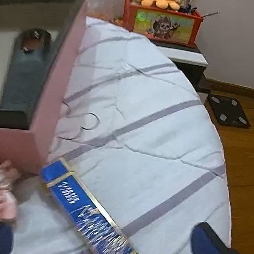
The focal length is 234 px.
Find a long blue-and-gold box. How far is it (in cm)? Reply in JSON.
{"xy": [89, 214], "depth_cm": 13.1}
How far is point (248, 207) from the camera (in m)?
0.947
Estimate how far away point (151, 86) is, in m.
0.217
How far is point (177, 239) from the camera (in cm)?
13.6
